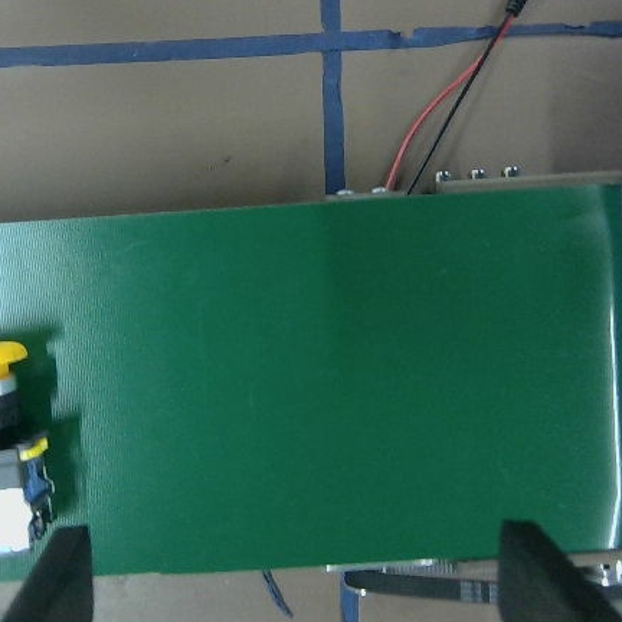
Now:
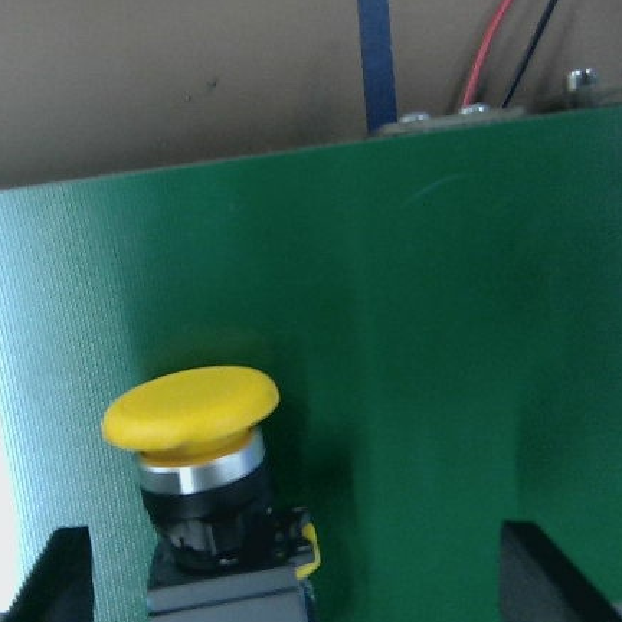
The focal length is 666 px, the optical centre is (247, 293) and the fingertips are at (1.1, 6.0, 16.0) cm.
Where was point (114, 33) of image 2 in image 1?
[164, 123]
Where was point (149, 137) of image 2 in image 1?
[182, 191]
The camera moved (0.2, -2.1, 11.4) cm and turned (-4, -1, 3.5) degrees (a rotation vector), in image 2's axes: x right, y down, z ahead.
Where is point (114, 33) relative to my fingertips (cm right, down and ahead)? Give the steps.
In image 1: (164, 123)
Lens distortion: small
Without the rotation = (164, 123) rotated by (4, 1, -3.5) degrees = (162, 78)
Shift in x = 162 - 114 = 48 px
Pixels from centre = 162 - 247 = -85 px
Depth = (focal length × move right - pixels from centre × move ahead) / shift = (666 × 0.2 - (-85) × 11.4) / 48 = (133.2 - (-969)) / 48 = 1102.2 / 48 = 23.0 cm
Right of the camera = (x - centre x) × depth / focal length = (114 - 247) × 23.0 / 666 = -4.6 cm
Down from the camera = (y - centre y) × depth / focal length = (33 - 293) × 23.0 / 666 = -9.0 cm
Offset = (right, down, depth) - fingertips = (-4.6, -9.0, 23.0) - (1.1, 6.0, 16.0) = (-5.7, -15.0, 7.0) cm
If I closed now, would that point be between the fingertips? no
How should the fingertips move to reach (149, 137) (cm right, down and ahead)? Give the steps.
In image 1: (182, 191)
Lens distortion: small
Without the rotation = (182, 191) rotated by (4, 1, -3.5) degrees = (185, 147)
Shift in x = 185 - 149 = 36 px
Pixels from centre = 185 - 247 = -62 px
Depth = (focal length × move right - pixels from centre × move ahead) / shift = (666 × 0.2 - (-62) × 11.4) / 36 = (133.2 - (-706.8)) / 36 = 840 / 36 = 23.3 cm
Right of the camera = (x - centre x) × depth / focal length = (149 - 247) × 23.3 / 666 = -3.4 cm
Down from the camera = (y - centre y) × depth / focal length = (137 - 293) × 23.3 / 666 = -5.5 cm
Offset = (right, down, depth) - fingertips = (-3.4, -5.5, 23.3) - (1.1, 6.0, 16.0) = (-4.5, -11.5, 7.3) cm
If I closed now, would that point be between the fingertips? no
